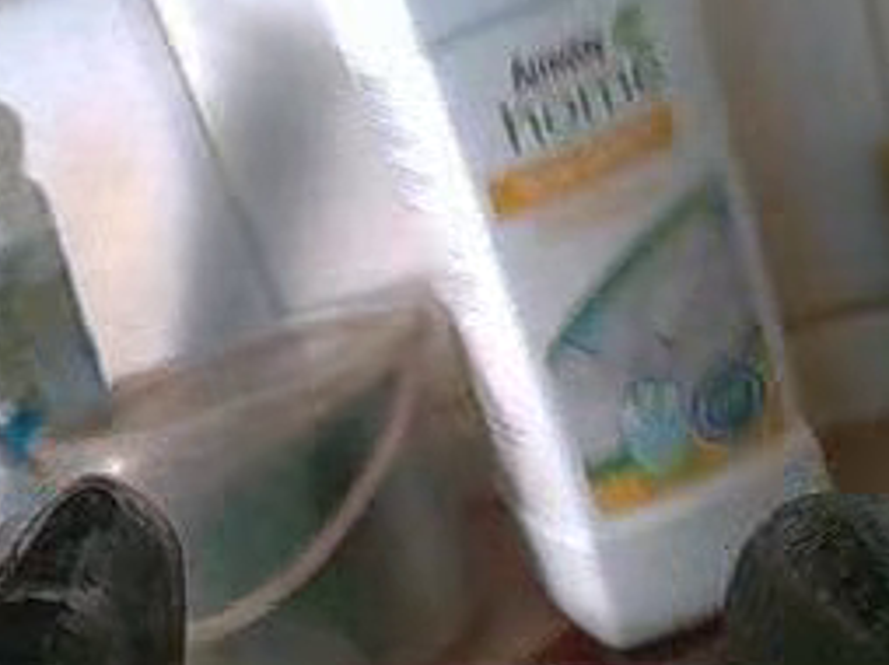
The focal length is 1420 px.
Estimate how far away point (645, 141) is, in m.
0.312
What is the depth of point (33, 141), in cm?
44.6
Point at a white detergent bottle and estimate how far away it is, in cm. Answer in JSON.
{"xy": [565, 316], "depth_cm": 32.3}
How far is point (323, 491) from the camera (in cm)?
35.7
